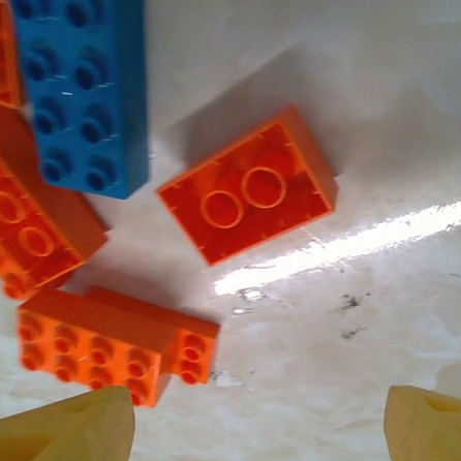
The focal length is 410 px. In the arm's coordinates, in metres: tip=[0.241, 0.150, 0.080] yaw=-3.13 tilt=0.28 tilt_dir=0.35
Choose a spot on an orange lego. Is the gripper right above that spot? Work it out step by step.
Orange lego: at (269, 183)
Where the gripper would land: (307, 250)
Error right in the image: about -0.012 m
Error up in the image: about 0.033 m
Image right, in the arm's axes = (cos(yaw), sin(yaw)) = (cos(-3.13), sin(-3.13)) = (-1.000, -0.012)
Image up, in the arm's axes = (-sin(yaw), cos(yaw)) = (0.012, -1.000)
Move = error right * image right + error up * image up = -0.012 * (-1.000, -0.012) + 0.033 * (0.012, -1.000) = (0.012, -0.033) m
New position = tip + move = (0.241, 0.150) + (0.012, -0.033) = (0.253, 0.117) m
Length of the move = sqrt(0.012^2 + (-0.033)^2) = 0.035 m
Lined up (within 0.02 m)? 0.035 >= 0.02, so no
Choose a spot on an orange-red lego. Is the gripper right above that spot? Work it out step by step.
Orange-red lego: at (103, 338)
Where the gripper would land: (307, 250)
Error right in the image: about -0.074 m
Error up in the image: about -0.033 m
Image right, in the arm's axes = (cos(yaw), sin(yaw)) = (cos(-3.13), sin(-3.13)) = (-1.000, -0.012)
Image up, in the arm's axes = (-sin(yaw), cos(yaw)) = (0.012, -1.000)
Move = error right * image right + error up * image up = -0.074 * (-1.000, -0.012) + (-0.033) * (0.012, -1.000) = (0.074, 0.034) m
New position = tip + move = (0.241, 0.150) + (0.074, 0.034) = (0.315, 0.184) m
Length of the move = sqrt(0.074^2 + 0.034^2) = 0.081 m
Lined up (within 0.02 m)? 0.081 >= 0.02, so no
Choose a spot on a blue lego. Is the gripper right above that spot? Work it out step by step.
Blue lego: at (83, 57)
Where the gripper would land: (307, 250)
Error right in the image: about -0.066 m
Error up in the image: about 0.067 m
Image right, in the arm's axes = (cos(yaw), sin(yaw)) = (cos(-3.13), sin(-3.13)) = (-1.000, -0.012)
Image up, in the arm's axes = (-sin(yaw), cos(yaw)) = (0.012, -1.000)
Move = error right * image right + error up * image up = -0.066 * (-1.000, -0.012) + 0.067 * (0.012, -1.000) = (0.067, -0.066) m
New position = tip + move = (0.241, 0.150) + (0.067, -0.066) = (0.308, 0.084) m
Length of the move = sqrt(0.067^2 + (-0.066)^2) = 0.094 m
Lined up (within 0.02 m)? 0.094 >= 0.02, so no
